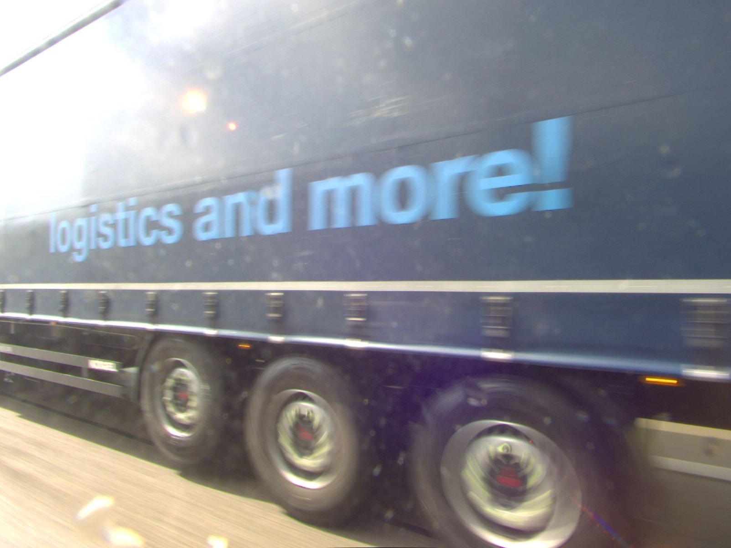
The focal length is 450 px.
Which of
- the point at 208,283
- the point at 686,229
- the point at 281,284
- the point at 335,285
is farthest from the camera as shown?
the point at 208,283

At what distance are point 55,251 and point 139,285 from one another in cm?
156

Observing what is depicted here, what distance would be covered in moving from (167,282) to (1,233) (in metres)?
3.35

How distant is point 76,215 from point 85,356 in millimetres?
1630

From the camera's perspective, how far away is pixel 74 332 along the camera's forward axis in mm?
5520

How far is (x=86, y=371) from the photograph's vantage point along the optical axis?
4984mm

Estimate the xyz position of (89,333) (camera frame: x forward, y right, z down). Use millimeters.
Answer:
(5181, -3120, 652)

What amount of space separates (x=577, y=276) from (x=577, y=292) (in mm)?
102

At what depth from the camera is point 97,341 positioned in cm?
508

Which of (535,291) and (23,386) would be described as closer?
(535,291)

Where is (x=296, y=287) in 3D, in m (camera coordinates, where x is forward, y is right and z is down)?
(2.67, -0.41, 0.08)

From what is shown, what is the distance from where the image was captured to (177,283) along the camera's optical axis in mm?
3450

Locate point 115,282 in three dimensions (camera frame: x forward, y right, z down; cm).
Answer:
(392, -213, 7)

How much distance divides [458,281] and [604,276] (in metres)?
0.62

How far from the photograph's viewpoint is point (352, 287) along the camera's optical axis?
8.05 feet

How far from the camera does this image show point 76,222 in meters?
4.37

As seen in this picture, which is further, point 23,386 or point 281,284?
point 23,386

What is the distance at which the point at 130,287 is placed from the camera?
378 cm

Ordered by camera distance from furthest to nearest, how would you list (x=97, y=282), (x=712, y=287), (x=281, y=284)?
(x=97, y=282), (x=281, y=284), (x=712, y=287)

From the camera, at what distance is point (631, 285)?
1711 millimetres

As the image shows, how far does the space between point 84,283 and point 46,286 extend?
0.80m

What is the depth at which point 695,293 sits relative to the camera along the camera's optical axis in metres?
1.61

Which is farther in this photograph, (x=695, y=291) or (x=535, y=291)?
(x=535, y=291)
